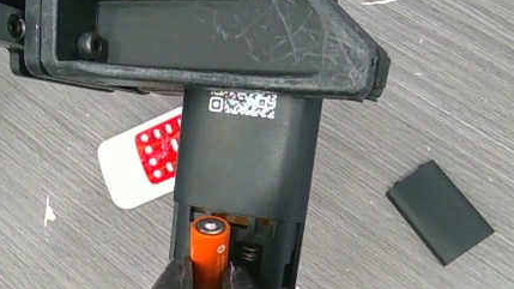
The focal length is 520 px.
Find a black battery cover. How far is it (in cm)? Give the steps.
Location: (440, 211)
Endpoints: (408, 175), (469, 249)
Apparent size = sqrt((469 - 408)^2 + (249 - 175)^2) = 96 px
True size ≈ 6.1 cm
Distance from the camera = focal length * true size / apparent size = 520 * 6.1 / 96 = 33.0 cm
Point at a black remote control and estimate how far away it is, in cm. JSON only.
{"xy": [242, 156], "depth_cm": 14.0}
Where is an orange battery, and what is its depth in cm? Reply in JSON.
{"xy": [210, 250], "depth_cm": 13.1}
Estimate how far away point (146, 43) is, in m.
0.136
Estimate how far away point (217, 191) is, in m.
0.143
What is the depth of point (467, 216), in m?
0.335
